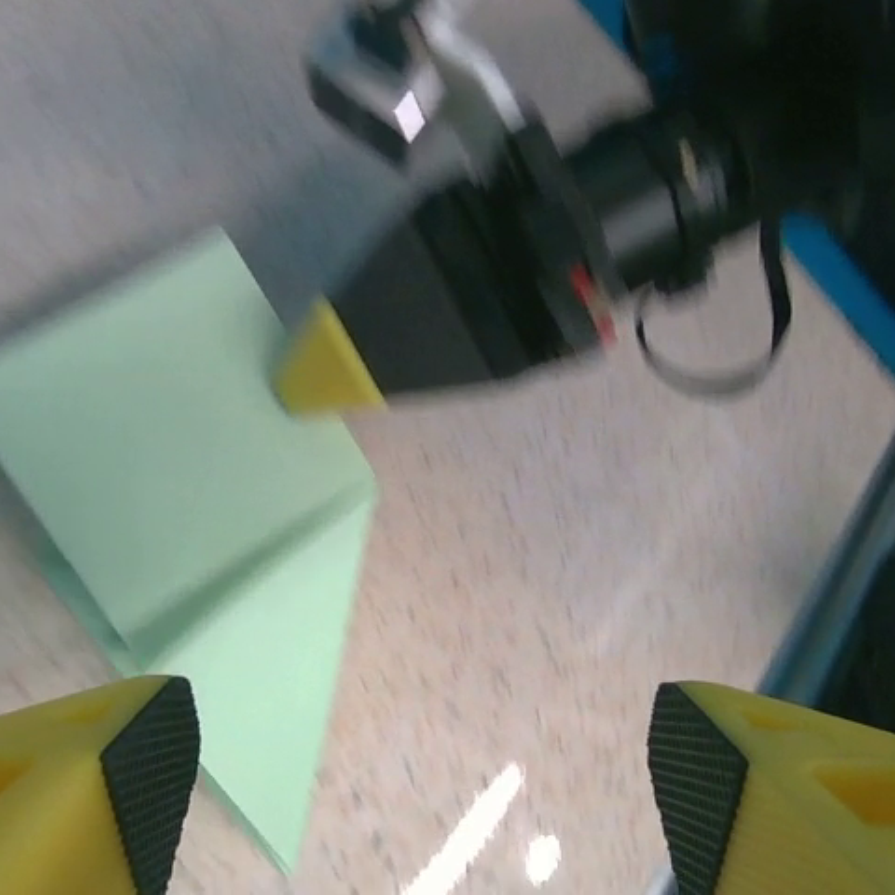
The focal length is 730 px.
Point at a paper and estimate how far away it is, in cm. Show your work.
Position in the image: (161, 455)
Edge pixels: (111, 625), (364, 457)
Size in the image = √((364 − 111)² + (625 − 457)²) = 304 px
Real size ≈ 9.6 cm
Depth = focal length × real size ÷ size in the image = 730 × 9.6 ÷ 304 = 23.1 cm
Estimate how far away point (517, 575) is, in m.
0.322
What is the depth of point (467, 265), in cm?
21.2
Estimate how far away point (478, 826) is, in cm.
27.2
